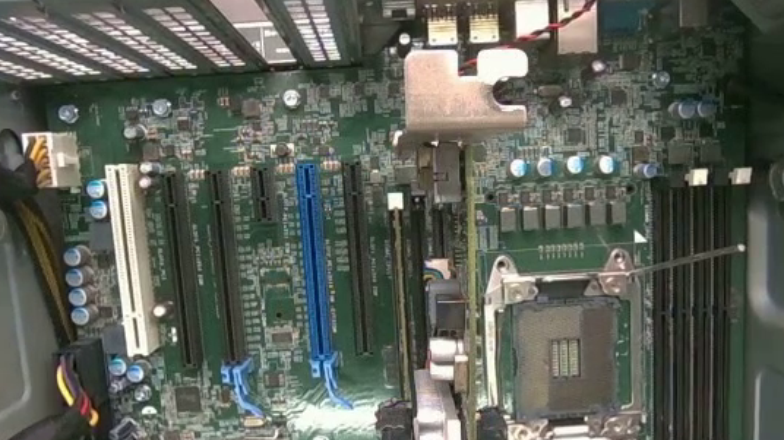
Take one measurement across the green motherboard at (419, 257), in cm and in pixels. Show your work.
Actual size ≈ 31.5 cm
Endpoints: (86, 308), (744, 208)
Size in the image = √((744 − 86)² + (308 − 208)²) = 666 px
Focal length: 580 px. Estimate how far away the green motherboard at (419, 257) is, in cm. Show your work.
Depth = focal length × actual size / size in the image = 580 × 31.5 / 666 = 27.4 cm
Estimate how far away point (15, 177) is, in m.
0.207
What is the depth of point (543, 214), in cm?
26.9
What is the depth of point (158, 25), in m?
0.182
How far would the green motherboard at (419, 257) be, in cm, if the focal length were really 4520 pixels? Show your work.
Depth = focal length × actual size / size in the image = 4520 × 31.5 / 666 = 213.8 cm
